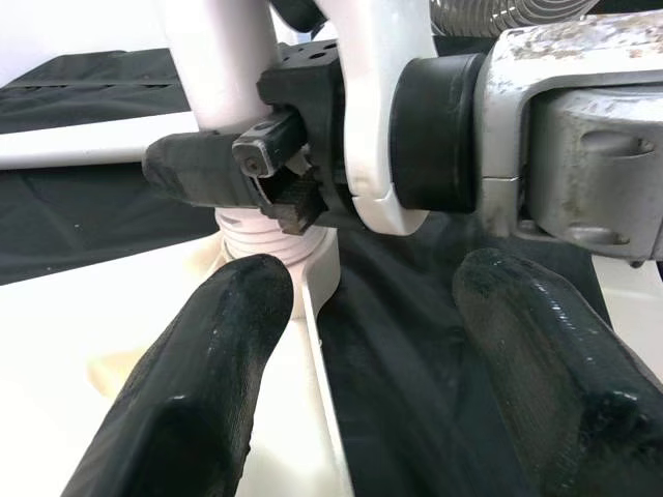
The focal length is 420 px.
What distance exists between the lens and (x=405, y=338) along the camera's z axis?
0.186 metres

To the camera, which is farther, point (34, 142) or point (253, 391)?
point (34, 142)

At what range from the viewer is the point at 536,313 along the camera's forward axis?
0.225ft

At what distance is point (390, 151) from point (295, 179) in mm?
33

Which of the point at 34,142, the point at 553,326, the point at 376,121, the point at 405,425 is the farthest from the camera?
the point at 34,142

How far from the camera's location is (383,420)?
16.0 centimetres

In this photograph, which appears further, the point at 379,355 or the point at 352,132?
the point at 379,355

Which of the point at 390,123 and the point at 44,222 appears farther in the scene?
the point at 44,222

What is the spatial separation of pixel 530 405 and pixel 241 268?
58 mm

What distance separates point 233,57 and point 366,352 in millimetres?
126

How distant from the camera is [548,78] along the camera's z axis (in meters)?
0.083

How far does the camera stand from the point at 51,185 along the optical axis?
29.8cm

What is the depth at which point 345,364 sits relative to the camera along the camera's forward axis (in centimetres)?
18.0

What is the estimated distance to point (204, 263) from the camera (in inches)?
8.37

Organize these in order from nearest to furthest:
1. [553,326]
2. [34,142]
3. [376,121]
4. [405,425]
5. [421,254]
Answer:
1. [553,326]
2. [376,121]
3. [405,425]
4. [421,254]
5. [34,142]

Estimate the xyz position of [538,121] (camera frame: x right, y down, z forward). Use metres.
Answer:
(0.043, -0.026, 0.089)

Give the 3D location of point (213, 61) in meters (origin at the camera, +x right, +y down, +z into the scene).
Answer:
(-0.037, -0.057, 0.130)

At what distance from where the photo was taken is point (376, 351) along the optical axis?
0.601ft

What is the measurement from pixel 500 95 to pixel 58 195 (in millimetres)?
303

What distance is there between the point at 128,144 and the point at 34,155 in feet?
0.233

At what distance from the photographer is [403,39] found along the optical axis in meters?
0.103

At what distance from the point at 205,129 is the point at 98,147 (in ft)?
0.618

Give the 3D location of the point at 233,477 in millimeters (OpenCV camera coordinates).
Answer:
(-16, 36, 65)
